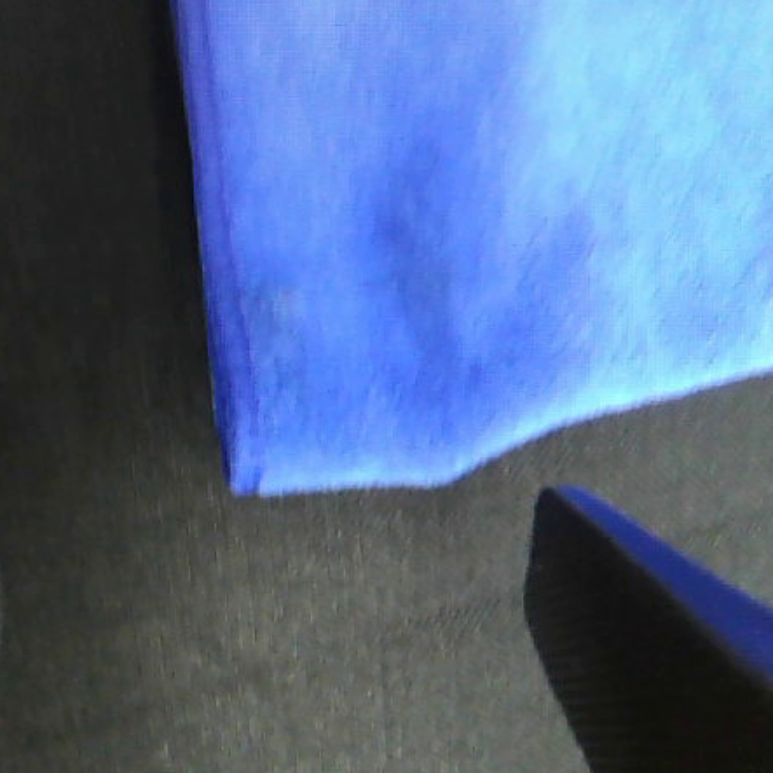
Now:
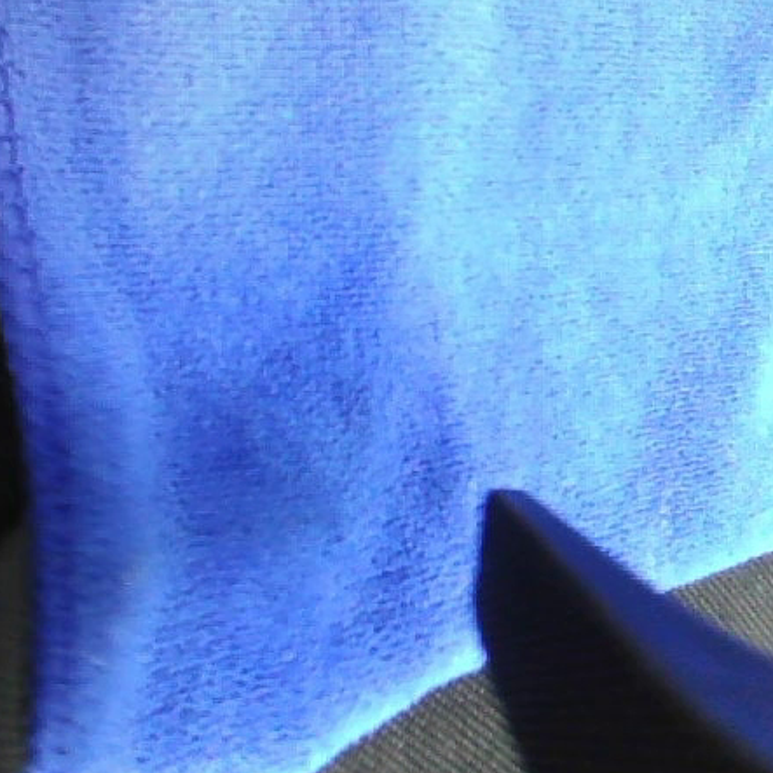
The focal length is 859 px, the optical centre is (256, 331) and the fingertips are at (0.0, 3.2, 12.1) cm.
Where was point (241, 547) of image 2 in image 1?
[398, 297]
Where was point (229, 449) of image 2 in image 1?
[386, 219]
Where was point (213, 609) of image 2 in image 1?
[377, 343]
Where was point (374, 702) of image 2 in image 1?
[509, 420]
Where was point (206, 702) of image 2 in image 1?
[374, 411]
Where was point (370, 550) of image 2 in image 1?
[504, 302]
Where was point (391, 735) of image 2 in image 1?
[524, 452]
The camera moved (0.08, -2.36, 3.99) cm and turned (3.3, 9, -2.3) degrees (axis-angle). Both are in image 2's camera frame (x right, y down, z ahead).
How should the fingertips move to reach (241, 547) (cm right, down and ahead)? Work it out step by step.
Match in image 1: (398, 297)
Lens distortion: small
Corrected for the turn = (398, 297) rotated by (-3.3, -9, 2.3) degrees = (262, 350)
Parallax in y = 350 - 547 = -197 px
Pixels from centre = 350 - 331 = 19 px
Depth = (focal length * move down - pixels from centre * move ahead) / parallax = (859 * (-2.36) - 19 * 3.99) / (-197) = (-2027.24 - 75.81) / (-197) = -2103.05 / (-197) = 10.7 cm
Right of the camera = (x - centre x) * depth / focal length = (241 - 256) * 10.7 / 859 = -0.2 cm
Down from the camera = (y - centre y) * depth / focal length = (547 - 331) * 10.7 / 859 = 2.7 cm
From the fingertips = (right, down, depth) - fingertips = (-0.2, 2.7, 10.7) - (0.0, 3.2, 12.1) = (-0.2, -0.5, -1.4) cm
Between the fingers? yes
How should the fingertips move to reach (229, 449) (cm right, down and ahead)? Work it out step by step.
Match in image 1: (386, 219)
Lens distortion: small
Corrected for the turn = (386, 219) rotated by (-3.3, -9, 2.3) degrees = (253, 273)
Parallax in y = 273 - 449 = -176 px
Pixels from centre = 273 - 331 = -58 px
Depth = (focal length * move down - pixels from centre * move ahead) / parallax = (859 * (-2.36) - (-58) * 3.99) / (-176) = (-2027.24 - (-231.42)) / (-176) = -1795.82 / (-176) = 10.2 cm
Right of the camera = (x - centre x) * depth / focal length = (229 - 256) * 10.2 / 859 = -0.3 cm
Down from the camera = (y - centre y) * depth / focal length = (449 - 331) * 10.2 / 859 = 1.4 cm
From the fingertips = (right, down, depth) - fingertips = (-0.3, 1.4, 10.2) - (0.0, 3.2, 12.1) = (-0.3, -1.8, -1.9) cm
Between the fingers? no
